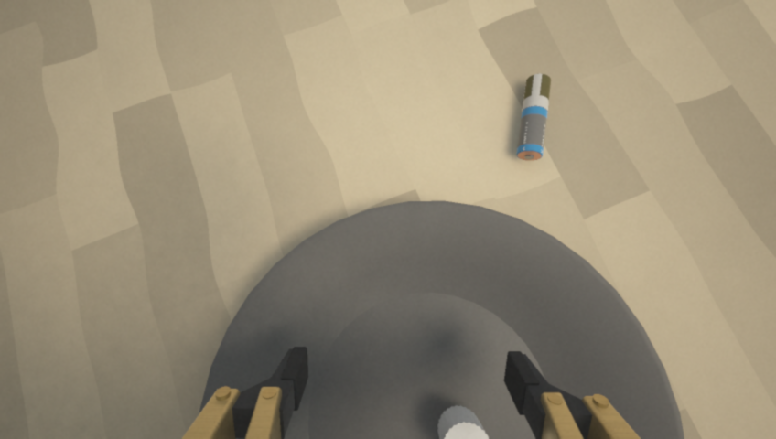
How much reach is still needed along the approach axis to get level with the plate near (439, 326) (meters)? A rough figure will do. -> 0.04
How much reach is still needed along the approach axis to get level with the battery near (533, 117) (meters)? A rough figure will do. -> 0.08
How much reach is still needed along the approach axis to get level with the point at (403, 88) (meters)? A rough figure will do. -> 0.11
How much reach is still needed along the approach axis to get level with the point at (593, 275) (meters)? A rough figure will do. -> 0.03
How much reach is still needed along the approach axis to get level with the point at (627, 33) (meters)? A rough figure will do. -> 0.12
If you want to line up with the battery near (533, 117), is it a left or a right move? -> right
